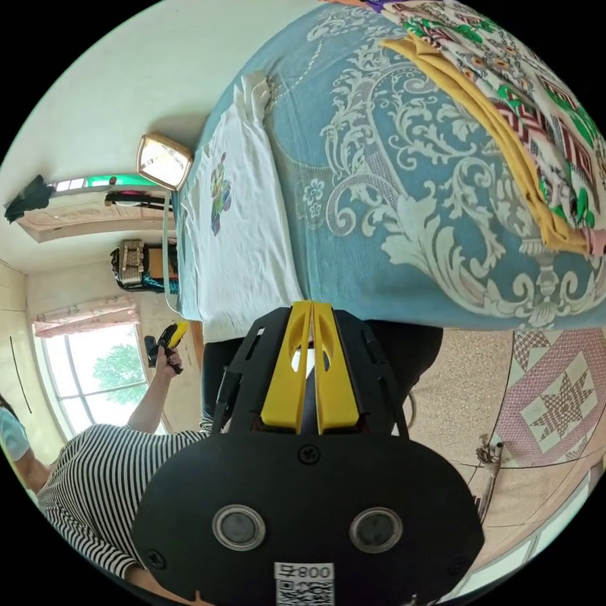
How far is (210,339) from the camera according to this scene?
1.873 ft

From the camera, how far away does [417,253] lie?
0.146m

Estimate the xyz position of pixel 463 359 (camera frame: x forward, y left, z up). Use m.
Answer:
(0.505, -0.570, -0.197)

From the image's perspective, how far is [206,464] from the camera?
38 millimetres

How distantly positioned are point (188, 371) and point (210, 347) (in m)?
3.271

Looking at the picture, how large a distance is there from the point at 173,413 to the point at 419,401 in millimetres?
3929

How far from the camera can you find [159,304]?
269.3cm

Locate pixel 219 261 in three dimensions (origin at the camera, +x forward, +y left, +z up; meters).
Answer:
(0.505, 0.236, 0.117)

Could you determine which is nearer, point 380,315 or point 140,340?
point 380,315

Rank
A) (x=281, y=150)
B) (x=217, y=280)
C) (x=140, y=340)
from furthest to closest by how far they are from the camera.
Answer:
(x=140, y=340), (x=217, y=280), (x=281, y=150)

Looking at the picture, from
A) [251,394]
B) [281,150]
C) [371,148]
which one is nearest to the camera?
[251,394]

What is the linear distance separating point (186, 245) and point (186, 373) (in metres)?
3.046

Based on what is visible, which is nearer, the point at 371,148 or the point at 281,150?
the point at 371,148

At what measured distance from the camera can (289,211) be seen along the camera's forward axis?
27.1cm

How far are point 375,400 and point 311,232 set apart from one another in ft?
0.731

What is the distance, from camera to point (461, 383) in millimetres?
509

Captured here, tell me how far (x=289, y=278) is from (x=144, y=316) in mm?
3437

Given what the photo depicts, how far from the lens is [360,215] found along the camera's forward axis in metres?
0.186

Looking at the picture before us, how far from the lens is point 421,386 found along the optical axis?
0.629 meters

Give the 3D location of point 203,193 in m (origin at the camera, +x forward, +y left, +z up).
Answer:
(0.626, 0.400, 0.435)

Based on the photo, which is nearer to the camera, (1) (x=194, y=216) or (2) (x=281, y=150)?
(2) (x=281, y=150)

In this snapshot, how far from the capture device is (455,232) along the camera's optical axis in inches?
4.69

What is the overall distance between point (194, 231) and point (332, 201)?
0.729 metres
